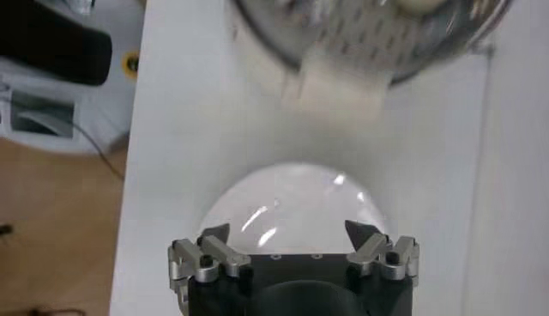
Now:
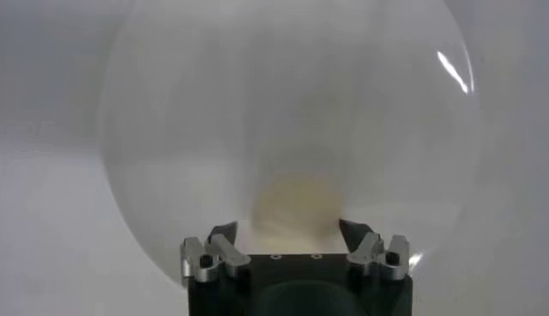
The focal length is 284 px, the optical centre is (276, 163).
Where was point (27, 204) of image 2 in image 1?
[146, 297]
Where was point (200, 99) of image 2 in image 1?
[240, 244]
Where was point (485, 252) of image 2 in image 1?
out of view
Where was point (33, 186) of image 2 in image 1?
[150, 287]
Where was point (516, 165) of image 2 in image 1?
[420, 279]
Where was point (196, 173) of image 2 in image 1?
hidden
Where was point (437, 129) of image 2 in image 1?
hidden
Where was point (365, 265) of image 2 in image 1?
on the gripper
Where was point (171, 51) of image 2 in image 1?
[228, 221]
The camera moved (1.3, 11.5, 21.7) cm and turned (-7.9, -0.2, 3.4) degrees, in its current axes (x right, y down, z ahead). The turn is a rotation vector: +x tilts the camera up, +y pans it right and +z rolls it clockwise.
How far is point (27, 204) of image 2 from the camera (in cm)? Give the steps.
Match in image 1: (146, 297)
Lens distortion: small
Corrected for the turn = (146, 297) rotated by (7.9, 0.2, -3.4) degrees = (161, 258)
Shift in x = 161 - 27 = 134 px
Pixels from centre = 161 - 276 = -115 px
Depth = (focal length * move right - pixels from centre * move ahead) / shift = (284 * 1.3 - (-115) * 21.7) / 134 = (369.2 - (-2495.5)) / 134 = 2864.7 / 134 = 21.4 cm
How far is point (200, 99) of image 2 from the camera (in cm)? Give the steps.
Match in image 1: (240, 244)
Lens distortion: small
Corrected for the turn = (240, 244) rotated by (7.9, 0.2, -3.4) degrees = (246, 205)
Shift in y = 205 - 99 = 106 px
Pixels from centre = 205 - 163 = 42 px
Depth = (focal length * move down - pixels from centre * move ahead) / shift = (284 * 11.5 - 42 * 21.7) / 106 = (3266 - 911.4) / 106 = 2354.6 / 106 = 22.2 cm
